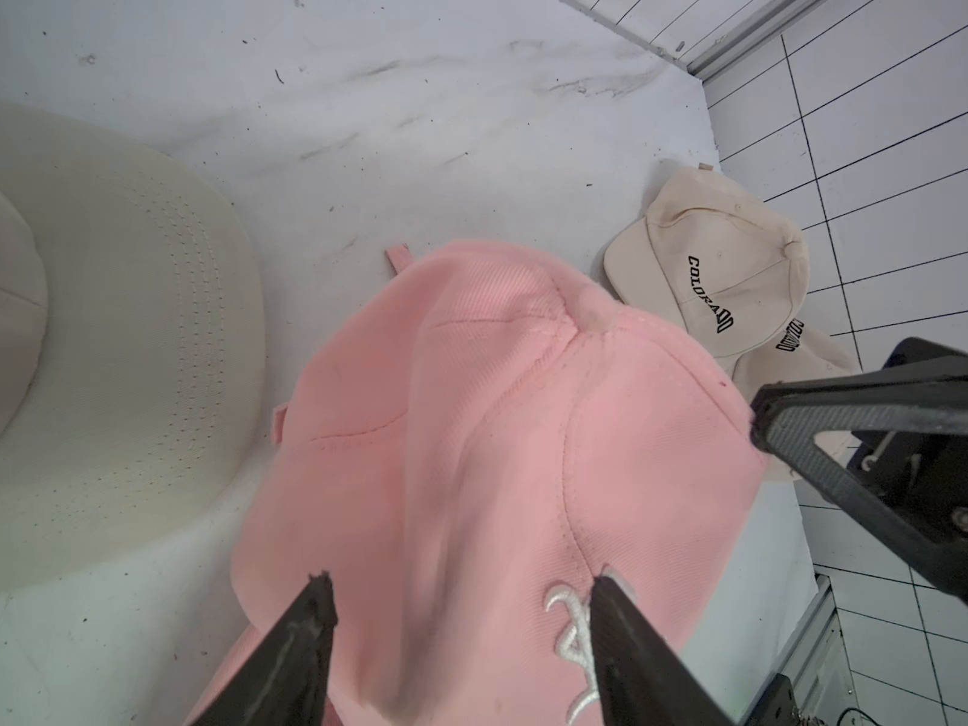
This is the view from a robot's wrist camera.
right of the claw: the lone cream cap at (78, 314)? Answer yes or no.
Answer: No.
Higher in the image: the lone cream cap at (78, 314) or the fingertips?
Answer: The lone cream cap at (78, 314).
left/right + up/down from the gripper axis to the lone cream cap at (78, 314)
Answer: 5.7 inches left, then 1.3 inches up.
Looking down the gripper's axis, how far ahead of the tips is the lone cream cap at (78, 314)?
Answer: 3.3 inches forward.
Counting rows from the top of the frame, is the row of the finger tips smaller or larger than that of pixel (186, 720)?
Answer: Smaller.
